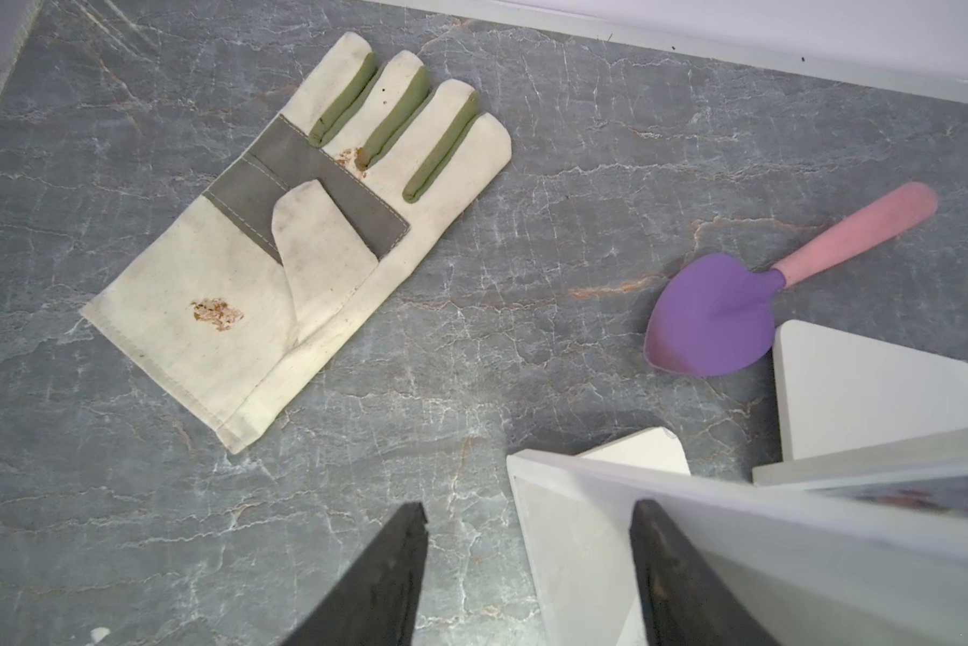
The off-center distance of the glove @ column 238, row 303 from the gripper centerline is 6.9 inches left.
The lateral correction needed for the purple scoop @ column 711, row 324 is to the right.
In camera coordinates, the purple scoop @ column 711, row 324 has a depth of 9.3 inches.
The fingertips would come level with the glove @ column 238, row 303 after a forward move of 5.6 inches.
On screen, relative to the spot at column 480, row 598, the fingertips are higher.
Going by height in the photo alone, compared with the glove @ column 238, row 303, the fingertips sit lower.
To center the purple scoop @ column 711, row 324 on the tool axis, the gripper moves 4.9 inches right and 0.9 inches down.
